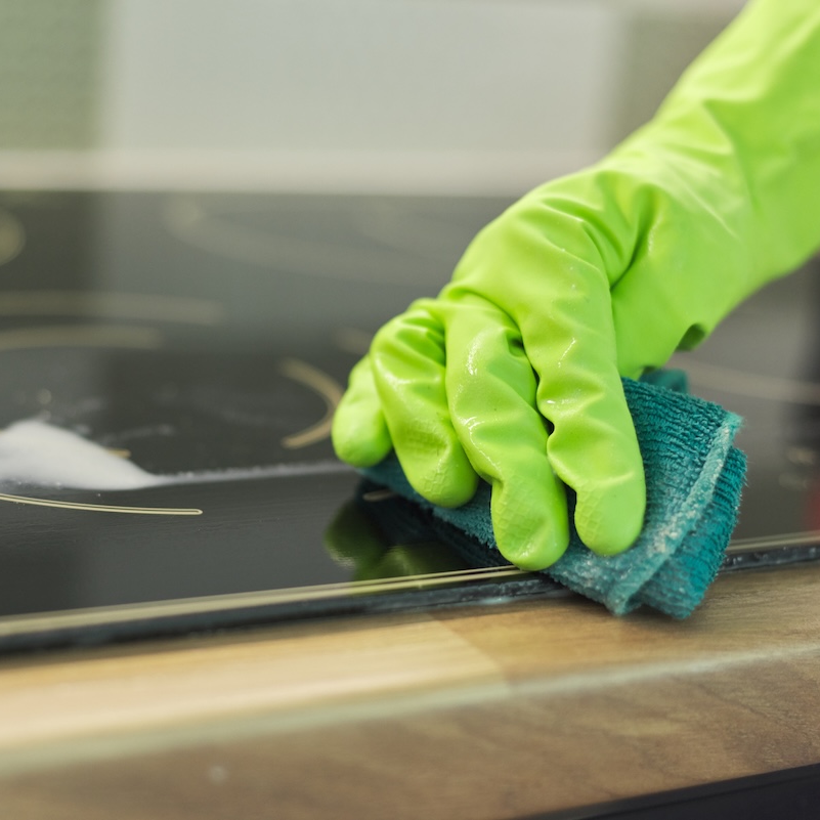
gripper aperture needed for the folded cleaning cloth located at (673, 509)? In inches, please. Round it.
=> 3 inches
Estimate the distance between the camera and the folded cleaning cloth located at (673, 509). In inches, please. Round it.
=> 21 inches
